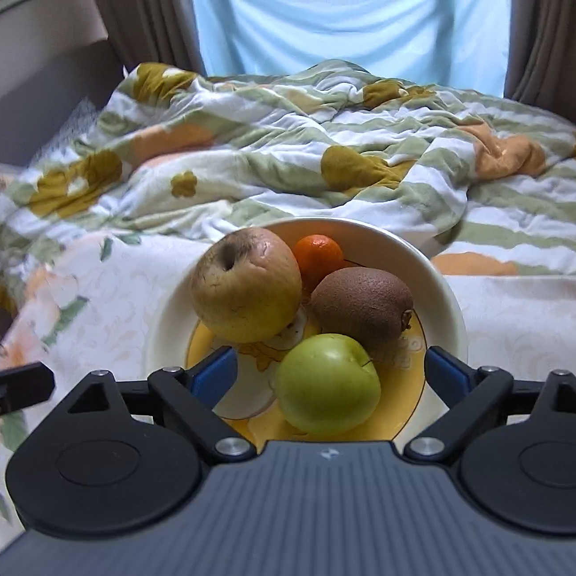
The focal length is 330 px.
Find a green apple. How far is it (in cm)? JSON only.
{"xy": [326, 383], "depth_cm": 13.5}
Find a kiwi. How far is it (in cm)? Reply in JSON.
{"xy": [362, 306], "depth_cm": 18.3}
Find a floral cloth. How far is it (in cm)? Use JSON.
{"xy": [546, 319], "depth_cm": 21.1}
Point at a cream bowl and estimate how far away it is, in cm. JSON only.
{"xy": [439, 284], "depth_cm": 19.7}
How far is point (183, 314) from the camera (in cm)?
21.5
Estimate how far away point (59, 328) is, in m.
0.239
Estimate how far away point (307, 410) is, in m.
0.136
